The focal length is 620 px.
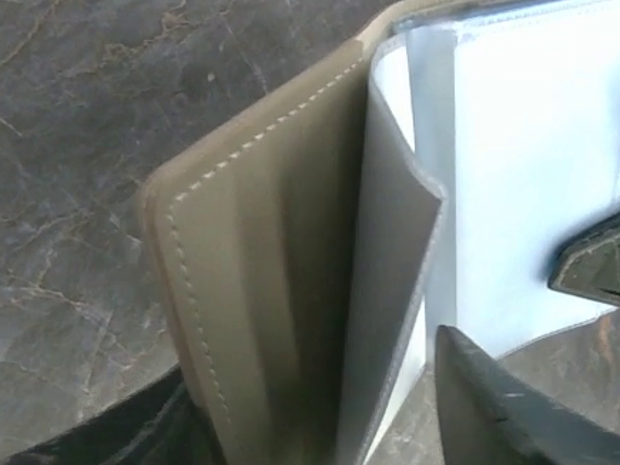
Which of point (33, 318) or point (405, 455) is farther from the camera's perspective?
point (405, 455)

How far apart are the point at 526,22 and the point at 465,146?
0.027 m

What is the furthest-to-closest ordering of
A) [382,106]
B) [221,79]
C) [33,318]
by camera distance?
[221,79] → [33,318] → [382,106]

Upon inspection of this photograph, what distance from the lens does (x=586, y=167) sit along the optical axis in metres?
0.152

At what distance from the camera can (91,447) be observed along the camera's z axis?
79 millimetres

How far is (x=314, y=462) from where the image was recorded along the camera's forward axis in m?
0.127

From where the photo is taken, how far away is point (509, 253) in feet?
0.505

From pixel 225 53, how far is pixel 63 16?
0.055m

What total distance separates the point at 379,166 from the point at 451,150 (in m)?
0.025

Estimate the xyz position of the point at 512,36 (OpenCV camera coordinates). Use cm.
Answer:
(4.1, -4.0, 12.4)

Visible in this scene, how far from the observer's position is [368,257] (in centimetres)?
12.5

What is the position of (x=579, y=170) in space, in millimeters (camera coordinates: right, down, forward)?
(68, -16, 152)

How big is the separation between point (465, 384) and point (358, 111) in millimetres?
52

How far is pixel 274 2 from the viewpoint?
242 millimetres

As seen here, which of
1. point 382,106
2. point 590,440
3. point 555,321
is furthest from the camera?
point 555,321

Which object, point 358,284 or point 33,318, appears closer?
point 358,284

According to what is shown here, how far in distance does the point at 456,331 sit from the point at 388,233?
3.4 cm

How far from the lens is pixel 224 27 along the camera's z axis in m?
0.231

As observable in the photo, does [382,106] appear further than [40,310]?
No

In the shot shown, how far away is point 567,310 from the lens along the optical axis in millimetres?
174

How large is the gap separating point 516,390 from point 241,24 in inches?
7.14

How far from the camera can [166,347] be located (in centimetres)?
21.5

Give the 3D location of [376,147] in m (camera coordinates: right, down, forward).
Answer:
(0.013, -0.016, 0.117)
